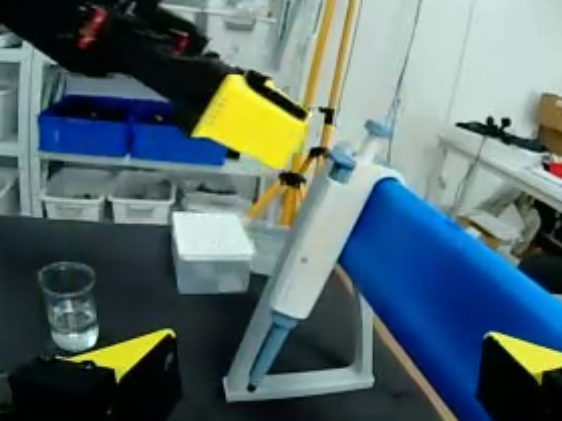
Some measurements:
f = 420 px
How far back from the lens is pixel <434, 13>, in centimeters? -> It's 236.8 centimeters away.
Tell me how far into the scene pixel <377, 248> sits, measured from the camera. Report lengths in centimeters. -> 25.4 centimeters or so.
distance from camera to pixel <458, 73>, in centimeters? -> About 257.8 centimeters from the camera.
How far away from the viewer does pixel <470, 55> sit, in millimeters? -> 2542 millimeters.
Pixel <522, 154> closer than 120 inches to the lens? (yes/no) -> Yes.
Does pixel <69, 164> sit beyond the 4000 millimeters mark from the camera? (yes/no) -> No.
